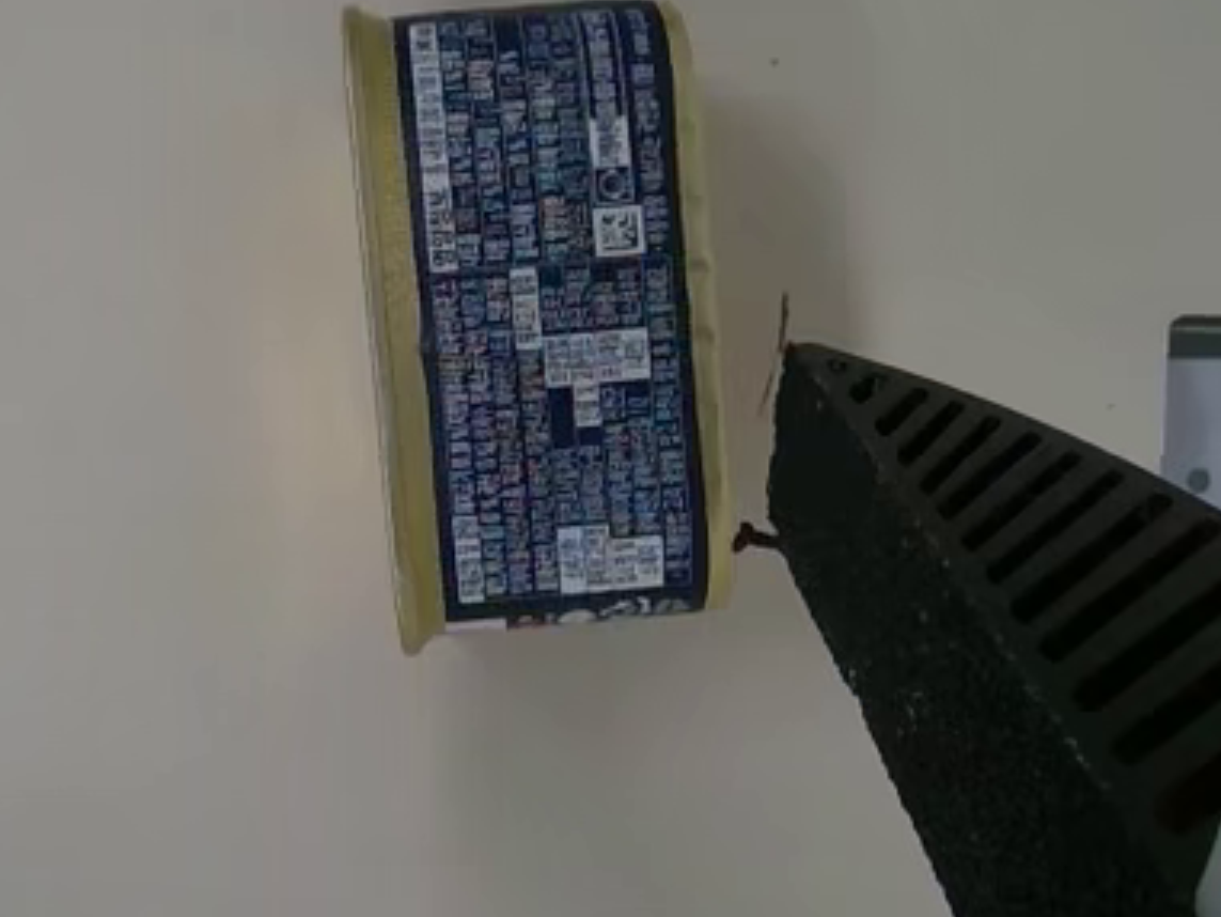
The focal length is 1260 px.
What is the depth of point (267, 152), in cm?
24.3
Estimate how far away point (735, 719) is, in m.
0.239
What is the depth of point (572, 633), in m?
0.241
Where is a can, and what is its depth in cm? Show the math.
Pixel: (552, 309)
Edges: (514, 9), (570, 615)
Apparent size = √((570 − 514)² + (615 − 9)²) = 609 px
Actual size ≈ 9.2 cm
Distance from the camera = focal length × actual size / apparent size = 1260 × 9.2 / 609 = 19.0 cm
